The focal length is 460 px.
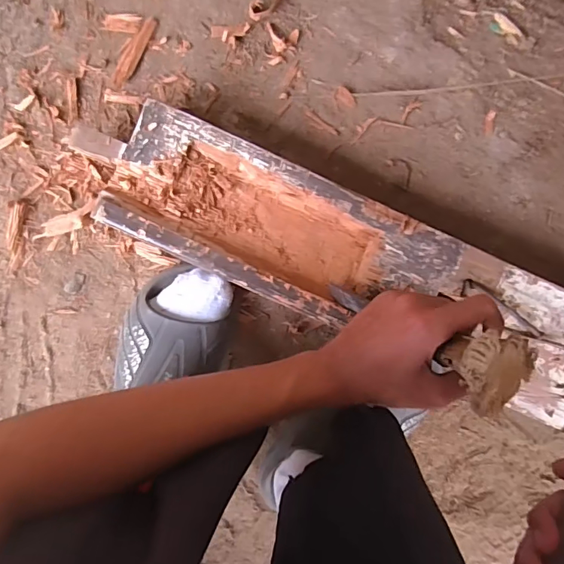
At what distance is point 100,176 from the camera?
49.5 centimetres

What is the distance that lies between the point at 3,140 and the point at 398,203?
1.452 ft

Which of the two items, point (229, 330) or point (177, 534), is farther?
point (229, 330)

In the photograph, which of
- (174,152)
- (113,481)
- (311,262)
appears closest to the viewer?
(113,481)

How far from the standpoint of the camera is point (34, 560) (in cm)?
23.7

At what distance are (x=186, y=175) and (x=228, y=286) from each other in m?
0.127

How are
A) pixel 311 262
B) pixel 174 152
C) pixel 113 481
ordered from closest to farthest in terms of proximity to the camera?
pixel 113 481
pixel 174 152
pixel 311 262

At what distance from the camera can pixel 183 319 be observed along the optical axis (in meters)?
0.494

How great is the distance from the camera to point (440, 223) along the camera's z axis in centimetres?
51.2

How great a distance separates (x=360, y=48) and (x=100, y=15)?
0.920ft

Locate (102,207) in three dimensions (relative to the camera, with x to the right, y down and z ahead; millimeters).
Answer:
(-180, -74, 451)

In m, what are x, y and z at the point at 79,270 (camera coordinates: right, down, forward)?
(-0.234, -0.014, 0.522)

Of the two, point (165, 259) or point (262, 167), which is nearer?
point (262, 167)

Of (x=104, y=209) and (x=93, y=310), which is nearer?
(x=104, y=209)

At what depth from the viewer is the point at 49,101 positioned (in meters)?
0.488

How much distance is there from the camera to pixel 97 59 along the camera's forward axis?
48.5 cm

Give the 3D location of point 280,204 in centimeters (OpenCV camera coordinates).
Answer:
(-0.2, -8.3, 48.2)

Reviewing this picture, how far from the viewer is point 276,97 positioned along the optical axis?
1.622ft

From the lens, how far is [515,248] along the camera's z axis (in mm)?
519

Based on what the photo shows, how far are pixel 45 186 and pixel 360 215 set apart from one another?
347 mm

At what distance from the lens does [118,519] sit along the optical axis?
0.898 ft

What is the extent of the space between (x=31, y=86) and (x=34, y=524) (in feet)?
1.444

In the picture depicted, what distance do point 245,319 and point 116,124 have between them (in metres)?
0.262
